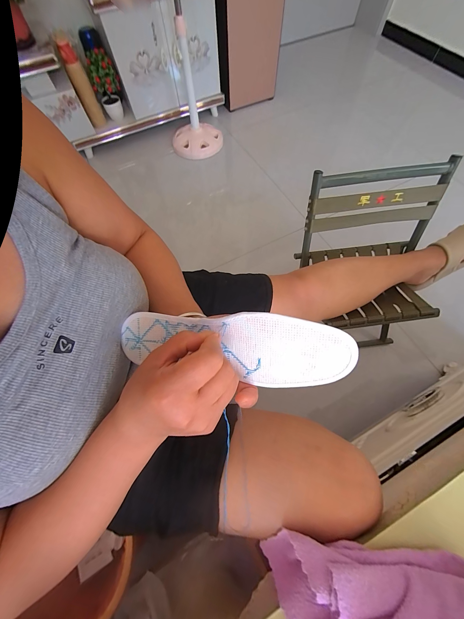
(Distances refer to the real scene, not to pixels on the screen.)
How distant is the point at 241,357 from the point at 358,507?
22.4cm

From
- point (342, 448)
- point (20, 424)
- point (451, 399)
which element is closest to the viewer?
point (20, 424)

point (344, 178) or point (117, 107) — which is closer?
point (344, 178)

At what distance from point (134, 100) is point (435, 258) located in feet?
4.87

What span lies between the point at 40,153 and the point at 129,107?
1406mm

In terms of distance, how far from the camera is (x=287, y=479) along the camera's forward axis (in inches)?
11.45

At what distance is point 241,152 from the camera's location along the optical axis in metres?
1.31

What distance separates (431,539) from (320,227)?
0.58 metres

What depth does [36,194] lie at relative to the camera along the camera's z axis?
0.20 meters

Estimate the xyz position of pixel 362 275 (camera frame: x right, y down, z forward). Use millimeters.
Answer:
(324, -85, 585)

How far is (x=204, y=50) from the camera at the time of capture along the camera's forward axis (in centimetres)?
113.4

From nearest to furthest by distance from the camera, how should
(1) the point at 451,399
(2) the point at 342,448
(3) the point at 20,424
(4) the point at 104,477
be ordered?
1. (3) the point at 20,424
2. (4) the point at 104,477
3. (2) the point at 342,448
4. (1) the point at 451,399

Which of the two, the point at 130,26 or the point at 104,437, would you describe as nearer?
the point at 104,437

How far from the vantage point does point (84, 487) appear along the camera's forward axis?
20.8 centimetres

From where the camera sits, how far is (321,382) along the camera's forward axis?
0.23m

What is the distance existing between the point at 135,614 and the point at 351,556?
0.52 meters

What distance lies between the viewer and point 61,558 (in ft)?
0.69

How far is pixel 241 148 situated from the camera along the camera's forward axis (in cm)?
129.4

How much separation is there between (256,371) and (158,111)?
1543 millimetres

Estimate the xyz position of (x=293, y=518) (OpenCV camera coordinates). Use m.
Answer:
(0.072, 0.244, 0.275)

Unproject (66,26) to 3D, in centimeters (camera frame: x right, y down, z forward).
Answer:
(-71.4, -122.1, 101.6)

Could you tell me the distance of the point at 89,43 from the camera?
1.09 meters

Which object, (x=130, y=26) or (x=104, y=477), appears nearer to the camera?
(x=104, y=477)
